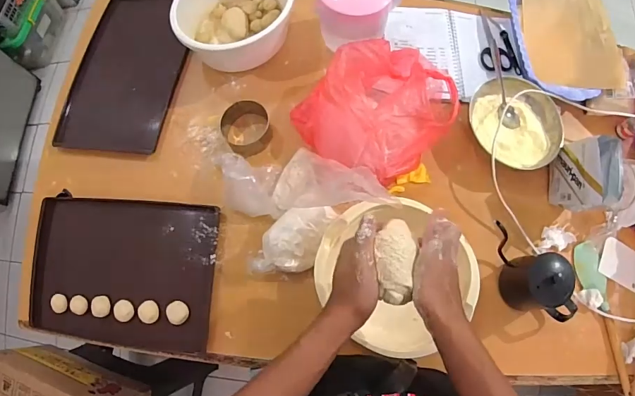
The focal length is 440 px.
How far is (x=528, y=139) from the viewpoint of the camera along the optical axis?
681mm

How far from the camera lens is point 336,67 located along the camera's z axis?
65.1 centimetres

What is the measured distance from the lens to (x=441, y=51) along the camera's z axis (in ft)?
2.492

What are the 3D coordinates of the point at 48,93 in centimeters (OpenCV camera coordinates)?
(-119.3, -50.5, 162.1)

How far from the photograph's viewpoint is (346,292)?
444 millimetres

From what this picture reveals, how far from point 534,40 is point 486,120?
0.695ft

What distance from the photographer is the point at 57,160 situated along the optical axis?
0.749m

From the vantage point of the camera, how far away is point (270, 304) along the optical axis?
0.672 m

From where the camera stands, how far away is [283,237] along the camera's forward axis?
2.090 ft

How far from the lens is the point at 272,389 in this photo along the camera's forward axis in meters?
0.398

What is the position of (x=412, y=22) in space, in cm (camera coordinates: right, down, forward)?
(17.3, -34.8, 78.5)

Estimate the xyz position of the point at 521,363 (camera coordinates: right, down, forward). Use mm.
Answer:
(340, 270, 628)

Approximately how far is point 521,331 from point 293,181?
453mm

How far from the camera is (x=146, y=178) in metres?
0.727
